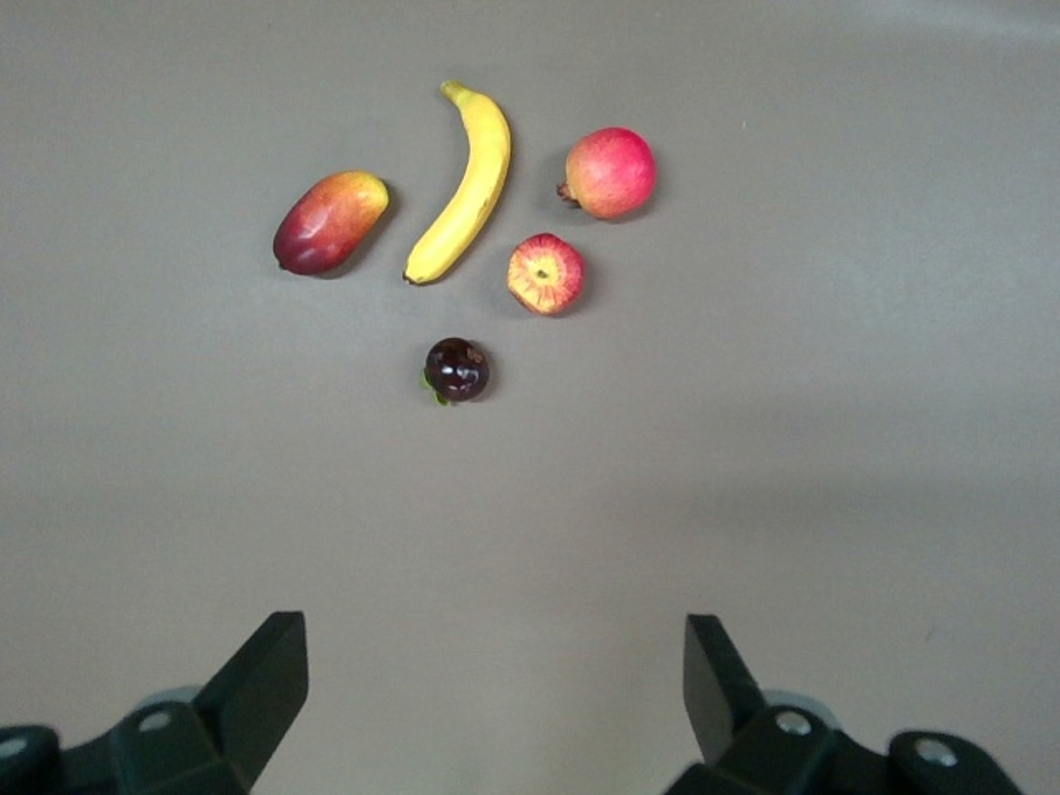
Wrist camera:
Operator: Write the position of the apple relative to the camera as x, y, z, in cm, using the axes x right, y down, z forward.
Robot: (0.9, -11.4, 56.1)
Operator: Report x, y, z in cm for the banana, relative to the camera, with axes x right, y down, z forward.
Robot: (-6.5, -20.4, 58.4)
